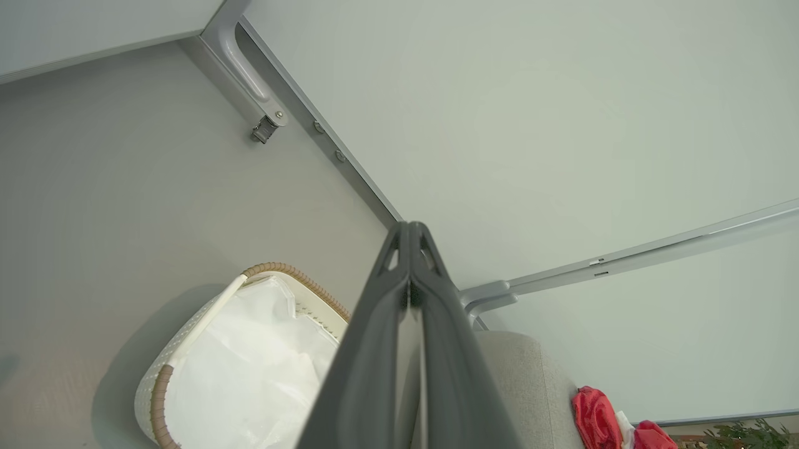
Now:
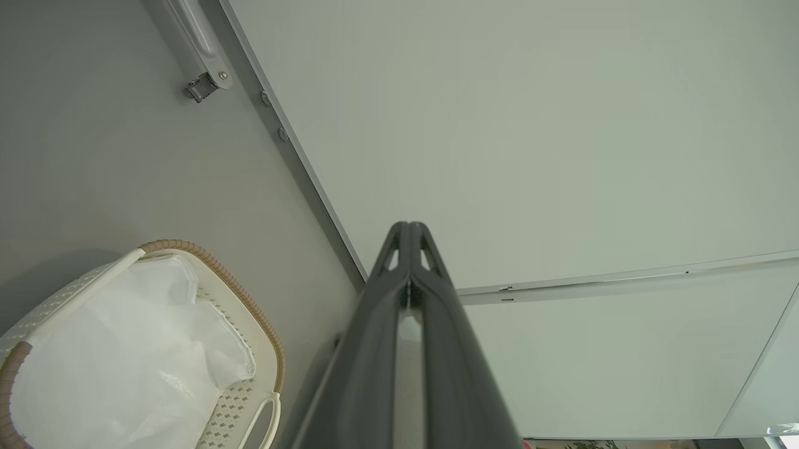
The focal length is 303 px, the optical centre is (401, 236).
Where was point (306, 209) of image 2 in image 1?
[373, 220]
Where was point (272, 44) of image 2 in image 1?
[314, 74]
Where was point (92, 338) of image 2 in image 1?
[219, 359]
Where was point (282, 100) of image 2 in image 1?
[333, 123]
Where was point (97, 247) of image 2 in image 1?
[209, 283]
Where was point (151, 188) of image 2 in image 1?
[242, 225]
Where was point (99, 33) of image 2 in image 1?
[176, 105]
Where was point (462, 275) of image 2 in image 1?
[543, 255]
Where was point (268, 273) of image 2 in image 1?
[351, 284]
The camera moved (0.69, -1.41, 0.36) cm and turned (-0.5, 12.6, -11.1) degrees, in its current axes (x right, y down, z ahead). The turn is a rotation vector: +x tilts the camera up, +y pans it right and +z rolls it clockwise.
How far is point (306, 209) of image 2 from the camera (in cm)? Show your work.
Same point in image 1: (373, 220)
Lens distortion: small
With the camera's turn undone = (373, 220) rotated by (0.5, -12.6, 11.1) degrees = (308, 205)
Shift in y = 205 - 209 = -4 px, too small to triangulate
Estimated depth ≈ 89.7 cm
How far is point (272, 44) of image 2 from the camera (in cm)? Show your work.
Same point in image 1: (314, 74)
Lens distortion: small
With the camera's turn undone = (314, 74) rotated by (0.5, -12.6, 11.1) degrees = (273, 35)
Shift in y = 35 - 44 = -9 px, too small to triangulate
Estimated depth ≈ 61.5 cm
